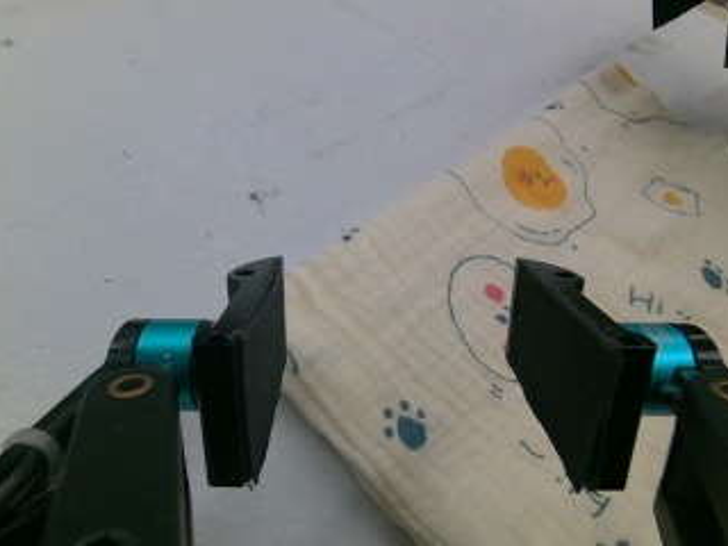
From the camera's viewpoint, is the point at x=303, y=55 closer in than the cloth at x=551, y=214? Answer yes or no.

No

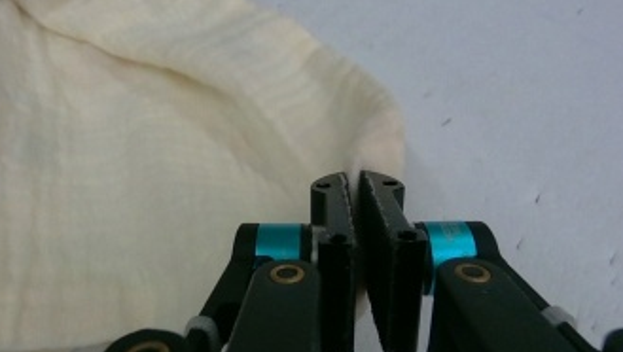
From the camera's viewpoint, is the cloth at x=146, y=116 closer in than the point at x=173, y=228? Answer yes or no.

No

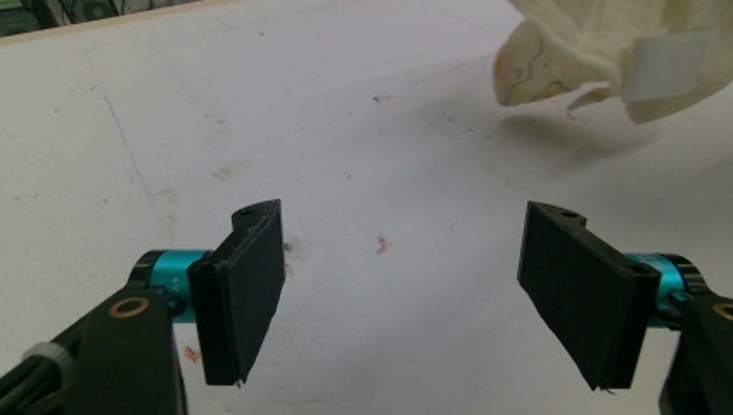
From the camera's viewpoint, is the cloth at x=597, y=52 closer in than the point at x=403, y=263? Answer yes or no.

No

